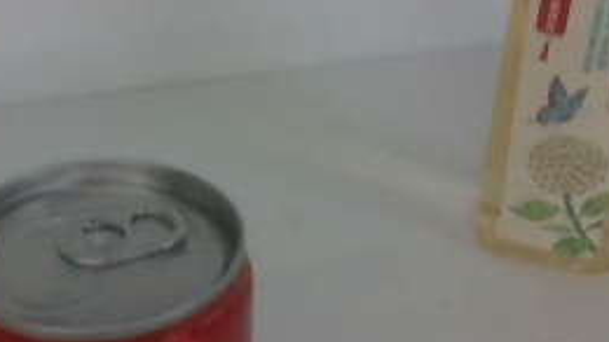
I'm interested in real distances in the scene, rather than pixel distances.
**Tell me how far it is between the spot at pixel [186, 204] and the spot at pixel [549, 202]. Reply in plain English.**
The spot at pixel [186, 204] and the spot at pixel [549, 202] are 257 millimeters apart.

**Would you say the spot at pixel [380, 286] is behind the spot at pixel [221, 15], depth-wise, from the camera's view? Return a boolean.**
False

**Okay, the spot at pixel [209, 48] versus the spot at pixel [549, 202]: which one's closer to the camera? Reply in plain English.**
Of the spot at pixel [209, 48] and the spot at pixel [549, 202], the lower depth value goes to the spot at pixel [549, 202].

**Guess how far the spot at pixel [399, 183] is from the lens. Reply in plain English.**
The distance from the camera to the spot at pixel [399, 183] comes out to 486 millimeters.

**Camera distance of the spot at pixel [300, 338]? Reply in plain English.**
The spot at pixel [300, 338] sits 389 millimeters from the camera.

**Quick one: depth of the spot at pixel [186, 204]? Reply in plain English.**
In this image, the depth of the spot at pixel [186, 204] is roughly 197 millimeters.

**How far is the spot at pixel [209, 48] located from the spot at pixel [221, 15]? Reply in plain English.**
As the crow flies, the spot at pixel [209, 48] to the spot at pixel [221, 15] is 19 millimeters.

